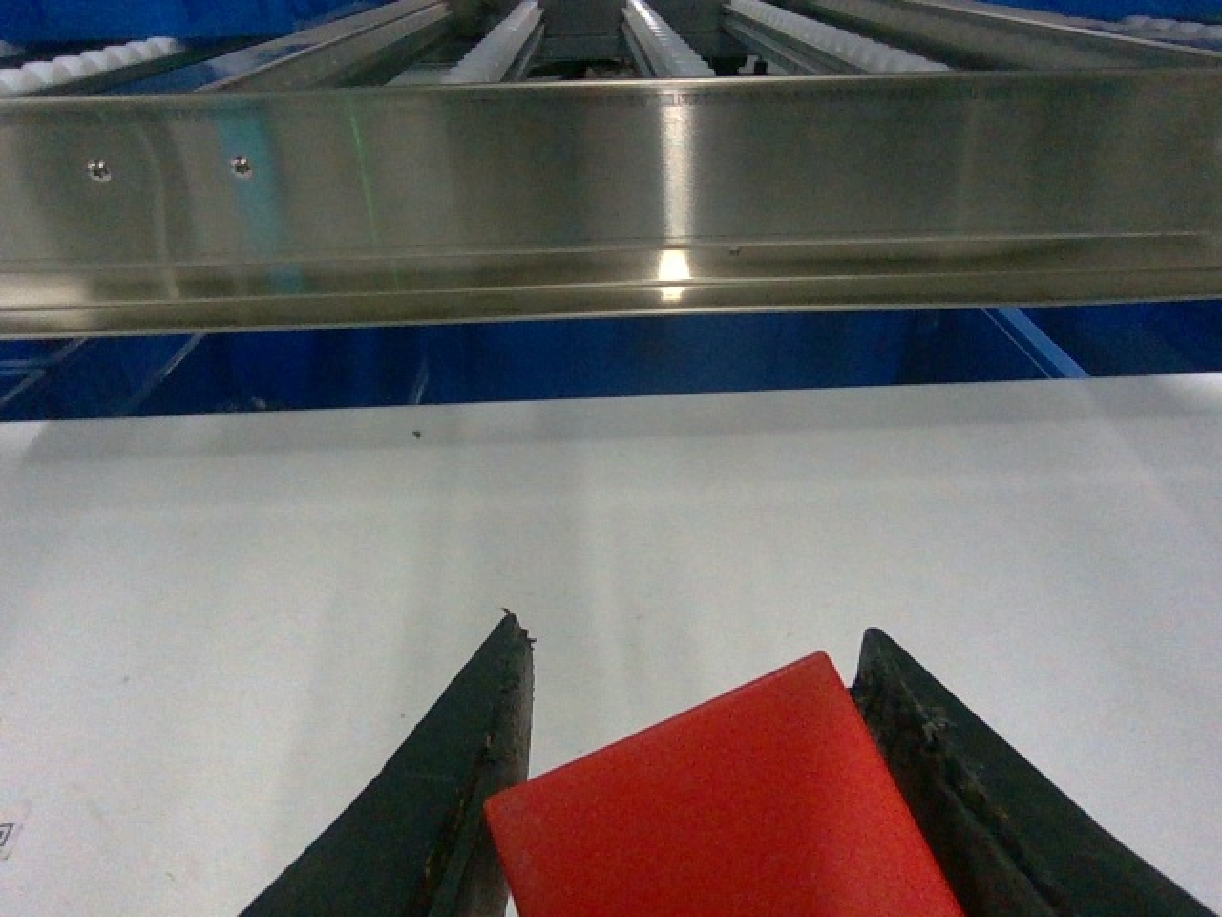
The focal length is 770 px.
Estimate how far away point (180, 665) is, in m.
0.316
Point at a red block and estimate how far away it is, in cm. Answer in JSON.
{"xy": [757, 803], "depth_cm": 6.6}
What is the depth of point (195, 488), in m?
0.392
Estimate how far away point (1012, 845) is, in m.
0.065
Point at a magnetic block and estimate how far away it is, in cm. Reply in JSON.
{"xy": [1020, 851], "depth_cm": 6.4}
